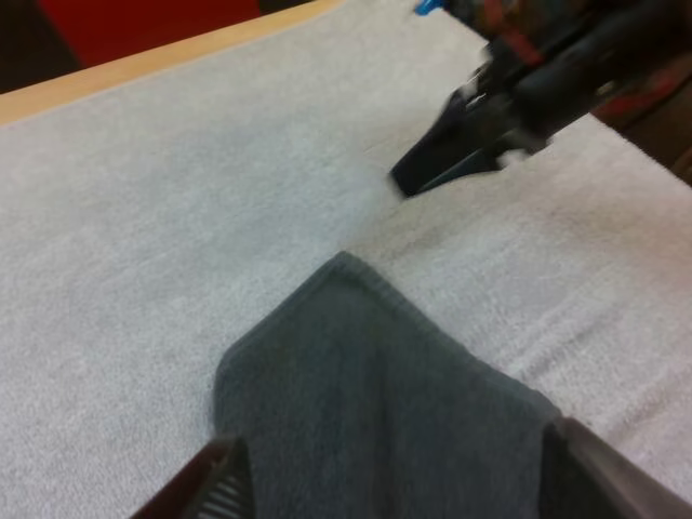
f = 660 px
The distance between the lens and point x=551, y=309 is 52.7 centimetres.
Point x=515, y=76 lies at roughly 37.1 centimetres from the camera.
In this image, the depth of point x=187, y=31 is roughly 95.6 centimetres.
